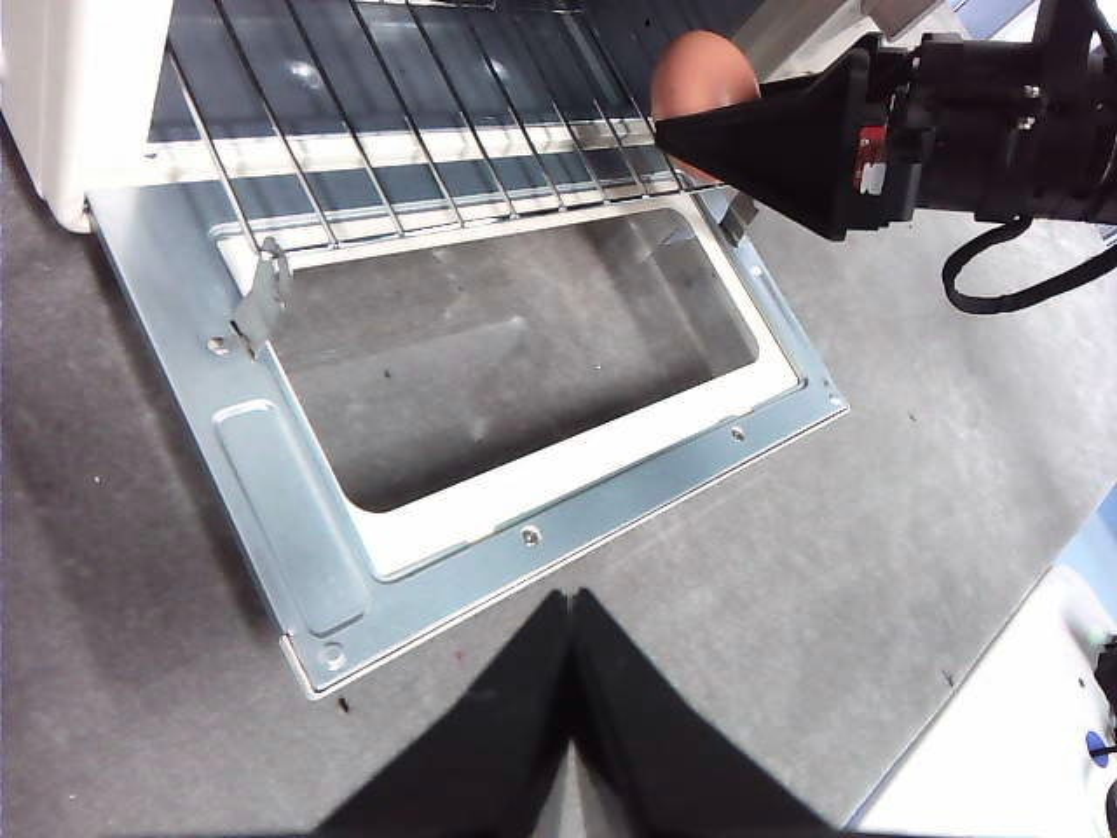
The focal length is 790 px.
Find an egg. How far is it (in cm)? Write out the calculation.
Pixel: (700, 79)
Edge pixels: (652, 82), (747, 60)
Size in pixels = √((747 - 652)² + (82 - 60)²) = 98 px
Physical size ≈ 4.0 cm
Distance from the camera = focal length × physical size / size in pixels = 790 × 4.0 / 98 = 32.2 cm
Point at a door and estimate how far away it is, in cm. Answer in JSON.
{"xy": [315, 526], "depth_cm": 22.6}
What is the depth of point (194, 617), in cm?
24.3
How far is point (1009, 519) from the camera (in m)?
0.52
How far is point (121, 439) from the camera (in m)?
0.25
